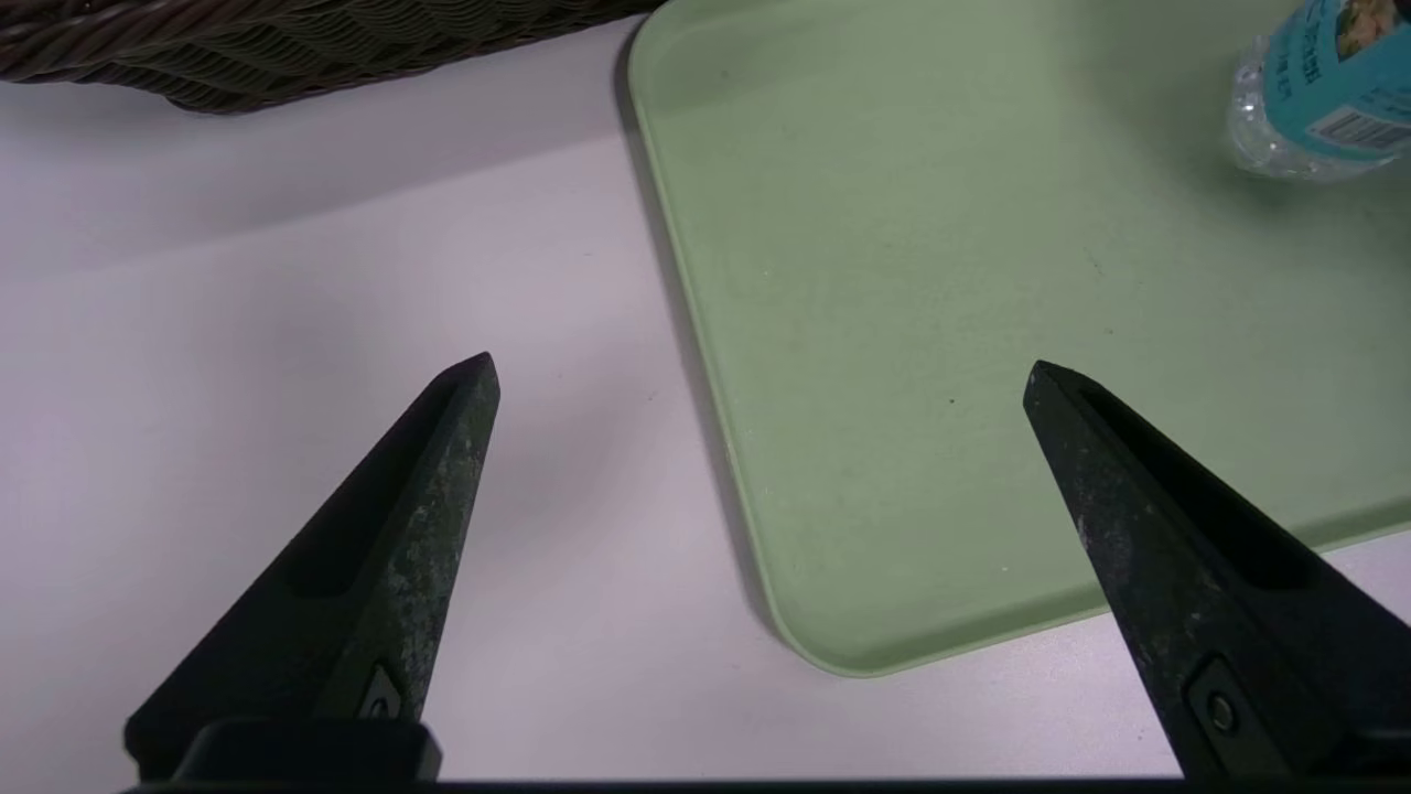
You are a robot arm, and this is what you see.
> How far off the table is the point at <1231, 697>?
It's 0.193m up.
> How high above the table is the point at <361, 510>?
Its height is 0.184m.
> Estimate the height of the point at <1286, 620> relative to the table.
Its height is 0.198m.
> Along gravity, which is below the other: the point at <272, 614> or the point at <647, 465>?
It's the point at <647, 465>.
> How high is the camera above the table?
It's 0.270m up.
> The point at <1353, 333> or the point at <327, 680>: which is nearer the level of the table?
The point at <1353, 333> is lower.
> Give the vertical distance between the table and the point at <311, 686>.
It's 0.204m up.
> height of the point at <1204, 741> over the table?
It's 0.187m up.
